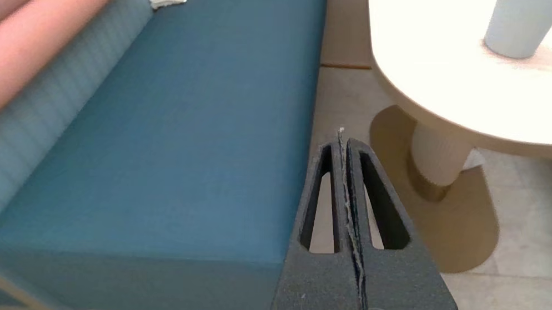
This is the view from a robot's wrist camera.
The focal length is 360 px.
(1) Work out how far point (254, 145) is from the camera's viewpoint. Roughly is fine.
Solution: 690 mm.
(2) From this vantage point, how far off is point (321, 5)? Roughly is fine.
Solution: 1146 mm.
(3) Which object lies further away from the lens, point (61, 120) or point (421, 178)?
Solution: Point (421, 178).
